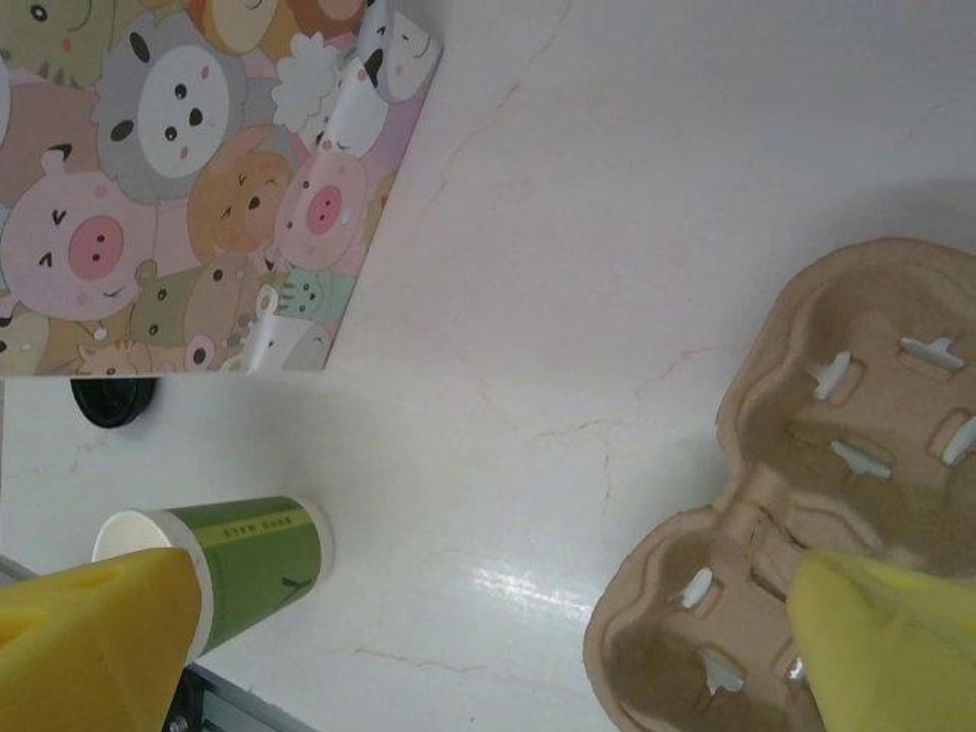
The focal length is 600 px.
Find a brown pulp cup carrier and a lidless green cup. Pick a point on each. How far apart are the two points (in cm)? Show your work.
Brown pulp cup carrier: at (848, 407), depth ~ 23.5 cm
Lidless green cup: at (263, 552), depth ~ 32.9 cm
Difference in the image plane ~ 28.0 cm
Depth difference = 32.9 - 23.5 = 9.4 cm
Total distance = sqrt(difference in the image plane**2 + depth difference**2) = sqrt(28.0**2 + 9.4**2) = 29.5 cm
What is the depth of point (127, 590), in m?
0.078
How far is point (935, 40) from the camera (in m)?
0.223
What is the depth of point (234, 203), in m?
0.278
